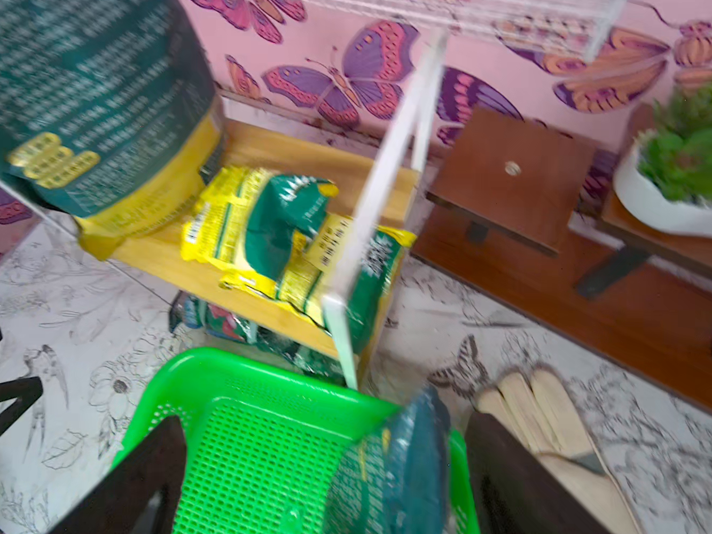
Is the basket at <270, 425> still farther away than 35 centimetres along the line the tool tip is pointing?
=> No
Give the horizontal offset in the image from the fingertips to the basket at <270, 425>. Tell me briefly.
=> From here, 7.7 centimetres left.
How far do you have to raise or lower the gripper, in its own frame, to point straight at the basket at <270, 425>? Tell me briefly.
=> Go 33.2 centimetres down.
